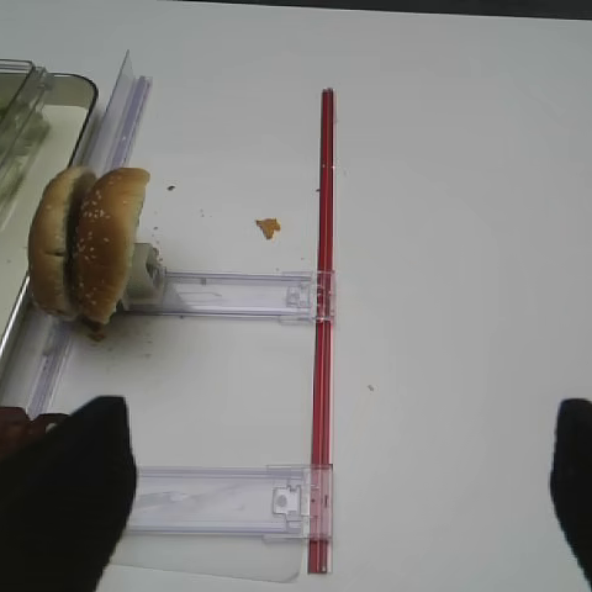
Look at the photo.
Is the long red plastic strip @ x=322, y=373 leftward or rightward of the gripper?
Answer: Should be left.
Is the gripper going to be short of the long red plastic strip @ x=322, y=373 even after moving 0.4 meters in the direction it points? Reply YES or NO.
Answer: NO
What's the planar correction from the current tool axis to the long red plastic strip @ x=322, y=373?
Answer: It's 0.012 meters left and 0.120 meters down.
